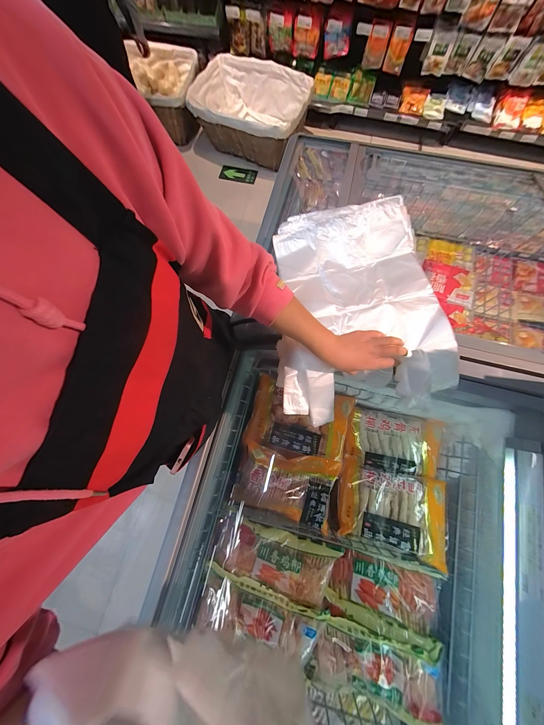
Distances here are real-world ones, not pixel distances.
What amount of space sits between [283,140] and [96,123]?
2.031 metres

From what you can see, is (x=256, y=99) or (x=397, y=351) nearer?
(x=397, y=351)

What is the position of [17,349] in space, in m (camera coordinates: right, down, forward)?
(-0.157, -0.008, 0.150)

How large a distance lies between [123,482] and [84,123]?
32.8cm

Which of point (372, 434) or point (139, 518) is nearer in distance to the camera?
point (372, 434)

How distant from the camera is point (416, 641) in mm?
634

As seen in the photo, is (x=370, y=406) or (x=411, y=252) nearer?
(x=411, y=252)

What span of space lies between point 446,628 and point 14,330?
107.4 cm

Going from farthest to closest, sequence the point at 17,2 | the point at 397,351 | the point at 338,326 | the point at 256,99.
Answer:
the point at 256,99 → the point at 338,326 → the point at 397,351 → the point at 17,2

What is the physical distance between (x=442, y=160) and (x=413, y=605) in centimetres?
153.5

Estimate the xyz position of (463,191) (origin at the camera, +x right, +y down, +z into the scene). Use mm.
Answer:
(823, -737, 1042)

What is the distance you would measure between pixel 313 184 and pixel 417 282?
0.944 m

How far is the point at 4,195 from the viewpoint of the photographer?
13.5cm

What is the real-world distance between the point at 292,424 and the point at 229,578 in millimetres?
459

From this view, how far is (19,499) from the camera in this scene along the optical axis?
0.163 meters

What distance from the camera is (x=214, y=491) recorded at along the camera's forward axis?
0.683 m

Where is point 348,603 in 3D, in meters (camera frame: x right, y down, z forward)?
(0.222, 0.697, 0.698)

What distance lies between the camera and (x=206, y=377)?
1.506 ft

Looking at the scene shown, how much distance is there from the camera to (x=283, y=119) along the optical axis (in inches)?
79.16

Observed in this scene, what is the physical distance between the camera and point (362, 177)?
3.326 feet

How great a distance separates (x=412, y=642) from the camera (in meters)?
0.632

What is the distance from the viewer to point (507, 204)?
1106 mm

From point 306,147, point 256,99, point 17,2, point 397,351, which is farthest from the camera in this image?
point 256,99
